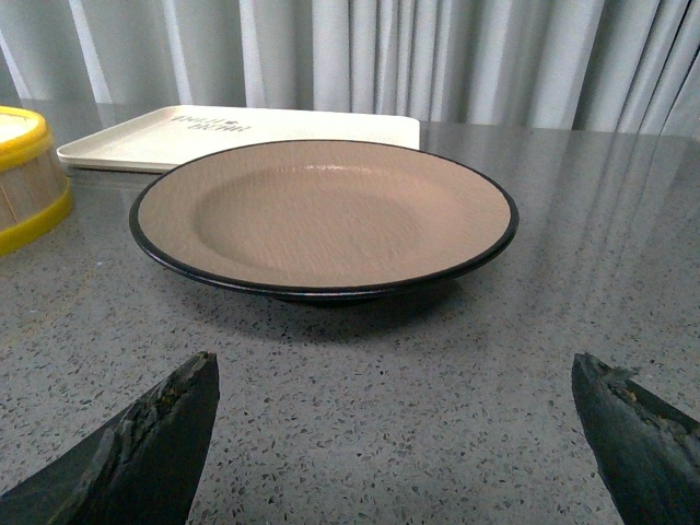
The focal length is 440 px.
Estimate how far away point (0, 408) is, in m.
0.182
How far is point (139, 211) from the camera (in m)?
0.234
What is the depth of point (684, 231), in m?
0.346
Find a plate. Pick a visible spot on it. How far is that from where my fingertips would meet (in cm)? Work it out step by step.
Where the fingertips would meet: pixel (384, 365), depth ≈ 10.0 cm
Plate: pixel (290, 219), depth ≈ 29.7 cm
Forward = object depth - fingertip depth = 29.7 - 10.0 = 19.7 cm
Right of the fingertips ≈ -4.9 cm
Down from the fingertips ≈ -5.6 cm
Distance = √(forward² + right² + down²) = √(19.7² + (-4.9)² + (-5.6)²) = 21.1 cm
